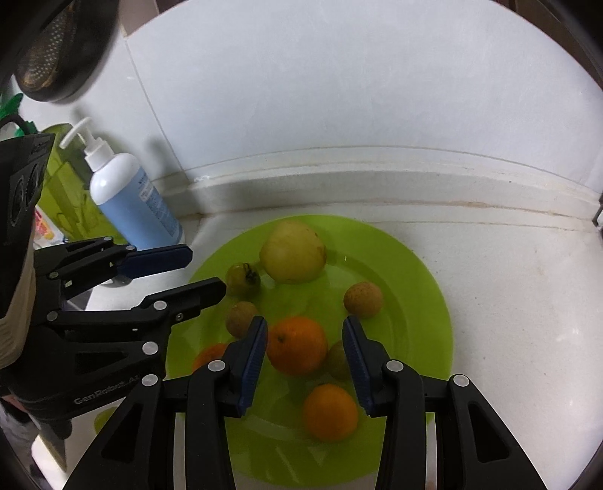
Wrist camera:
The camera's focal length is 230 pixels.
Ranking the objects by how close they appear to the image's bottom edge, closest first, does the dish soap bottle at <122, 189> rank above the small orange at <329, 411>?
no

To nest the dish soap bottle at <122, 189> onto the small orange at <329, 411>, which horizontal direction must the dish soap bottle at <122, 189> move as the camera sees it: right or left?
right

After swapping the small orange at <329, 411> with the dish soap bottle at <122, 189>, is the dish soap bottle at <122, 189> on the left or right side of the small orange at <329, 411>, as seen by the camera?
right

